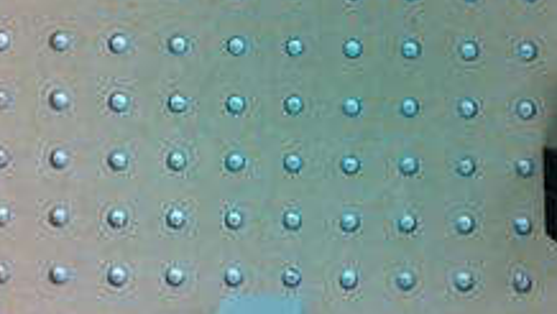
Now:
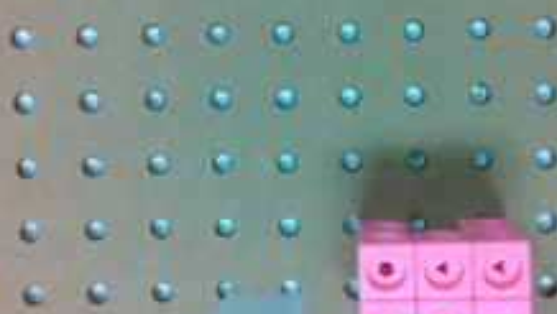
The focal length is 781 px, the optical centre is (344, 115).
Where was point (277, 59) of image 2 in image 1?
[111, 242]
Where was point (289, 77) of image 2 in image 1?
[121, 258]
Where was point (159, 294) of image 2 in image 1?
out of view
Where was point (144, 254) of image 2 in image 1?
out of view
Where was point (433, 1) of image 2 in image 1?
[251, 195]
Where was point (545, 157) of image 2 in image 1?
out of view
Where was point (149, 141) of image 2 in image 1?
out of view
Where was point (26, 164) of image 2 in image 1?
out of view
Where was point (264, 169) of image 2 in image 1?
out of view
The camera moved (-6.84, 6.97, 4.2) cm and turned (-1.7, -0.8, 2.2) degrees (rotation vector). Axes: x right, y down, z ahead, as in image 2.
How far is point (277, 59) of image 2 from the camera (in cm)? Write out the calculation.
Match in image 1: (111, 242)
Lens distortion: small
Without the rotation = (111, 242) rotated by (1.7, 0.8, -2.2) degrees = (128, 226)
Shift in y = 226 − 59 = 167 px
Pixels from centre = 226 − 115 = 111 px
Depth = (focal length × move down − pixels from centre × move ahead) / shift = (781 × 6.97 − 111 × 4.2) / 167 = (5443.57 − 466.2) / 167 = 4977.37 / 167 = 29.8 cm
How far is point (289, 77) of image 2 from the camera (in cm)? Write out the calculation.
Match in image 1: (121, 258)
Lens distortion: small
Without the rotation = (121, 258) rotated by (1.7, 0.8, -2.2) degrees = (139, 242)
Shift in y = 242 − 77 = 165 px
Pixels from centre = 242 − 115 = 127 px
Depth = (focal length × move down − pixels from centre × move ahead) / shift = (781 × 6.97 − 127 × 4.2) / 165 = (5443.57 − 533.4) / 165 = 4910.17 / 165 = 29.8 cm
